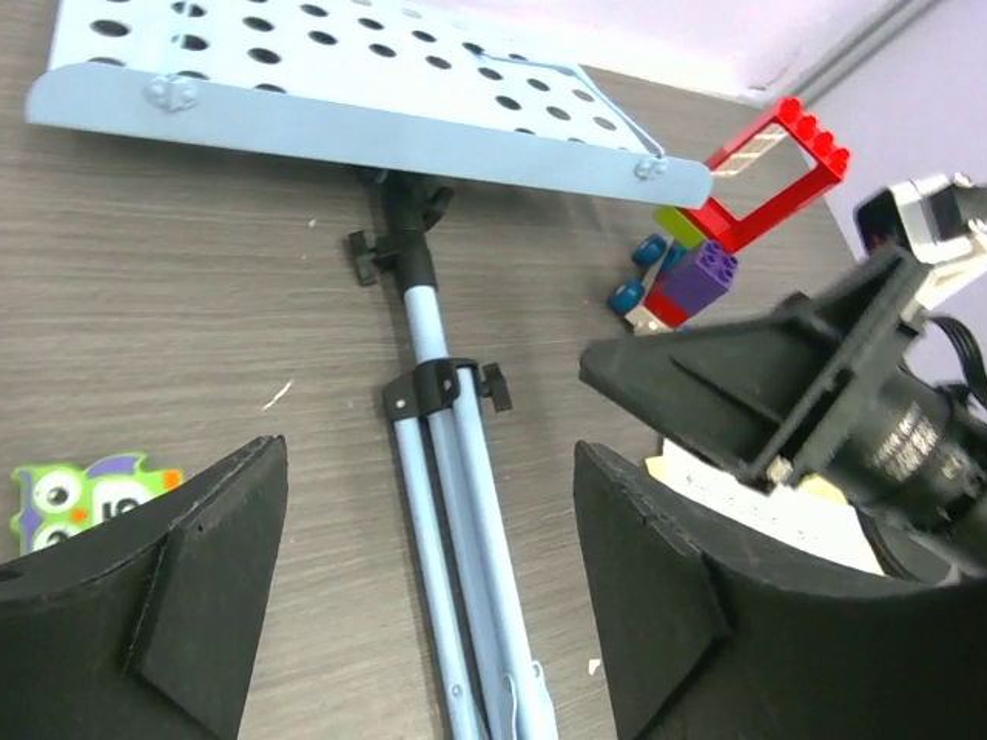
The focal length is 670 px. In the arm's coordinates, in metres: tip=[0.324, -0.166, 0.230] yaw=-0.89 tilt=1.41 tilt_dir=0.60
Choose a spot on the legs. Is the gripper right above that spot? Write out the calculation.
Legs: at (466, 540)
Going straight down, the gripper lands at: (236, 609)
Gap right in the picture ≈ 0.109 m
Gap up in the picture ≈ 0.039 m
Picture right, in the arm's axes = (cos(yaw), sin(yaw)) = (cos(-0.89), sin(-0.89)) = (0.629, -0.777)
Picture up, in the arm's axes = (-sin(yaw), cos(yaw)) = (0.777, 0.629)
Move = gap right × picture right + gap up × picture up = 0.109 × (0.629, -0.777) + 0.039 × (0.777, 0.629) = (0.099, -0.060) m
New position = tip + move = (0.324, -0.166) + (0.099, -0.060) = (0.423, -0.226) m
Length of the move = √(0.099² + (-0.060)²) = 0.116 m
Lined up (within 0.02 m)? 0.116 ≥ 0.02, so no
